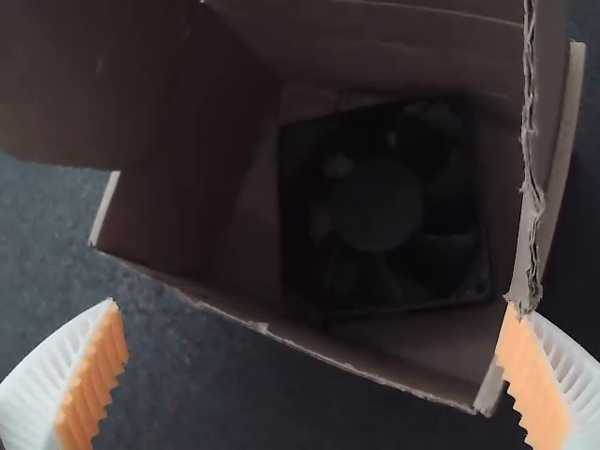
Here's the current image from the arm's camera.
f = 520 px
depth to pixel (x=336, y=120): 268 millimeters.
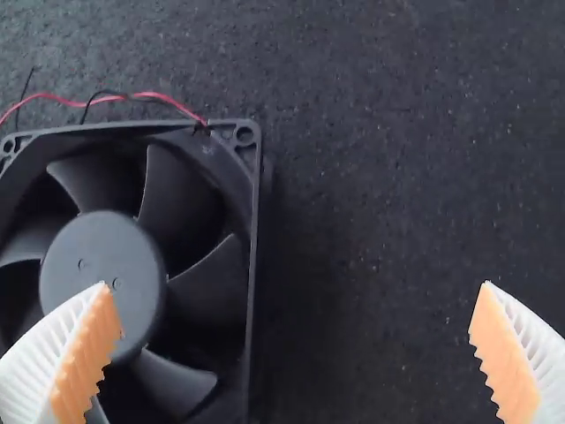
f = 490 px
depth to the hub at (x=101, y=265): 131 millimeters.
